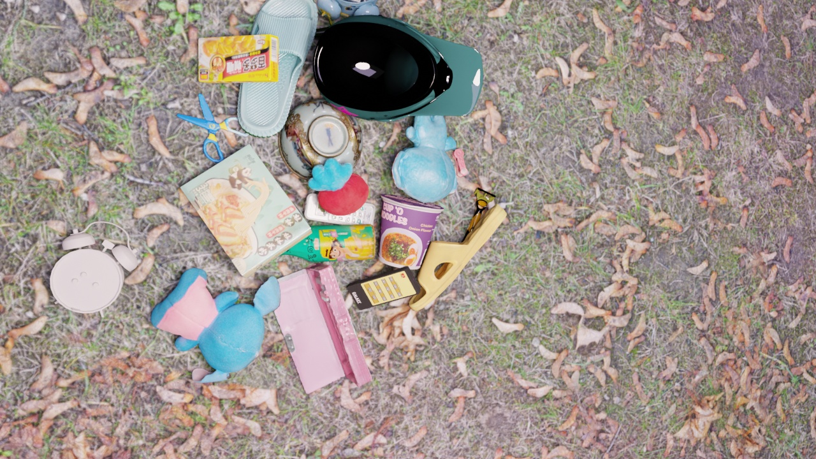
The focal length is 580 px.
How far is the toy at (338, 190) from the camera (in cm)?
105.0
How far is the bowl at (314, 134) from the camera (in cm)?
106.1
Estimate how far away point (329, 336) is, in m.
1.02
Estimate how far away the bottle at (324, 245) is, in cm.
107.8
